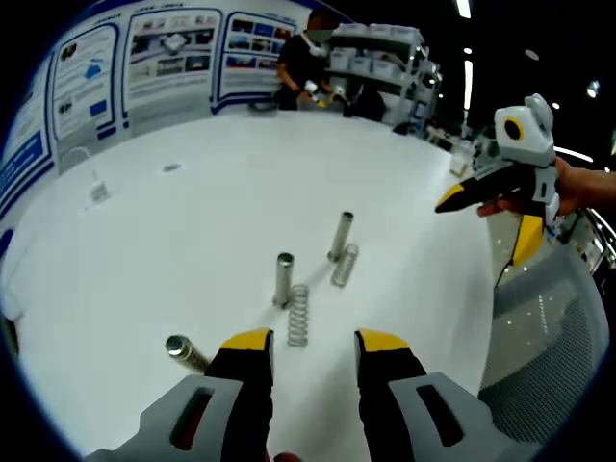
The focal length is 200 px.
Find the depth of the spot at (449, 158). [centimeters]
98.9
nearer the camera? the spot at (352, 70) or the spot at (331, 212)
spot at (331, 212)
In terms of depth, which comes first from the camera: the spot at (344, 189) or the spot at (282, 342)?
spot at (282, 342)
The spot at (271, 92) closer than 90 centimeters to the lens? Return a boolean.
false
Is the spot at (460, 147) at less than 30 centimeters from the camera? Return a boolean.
false
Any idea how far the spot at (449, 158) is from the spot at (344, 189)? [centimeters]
109.9
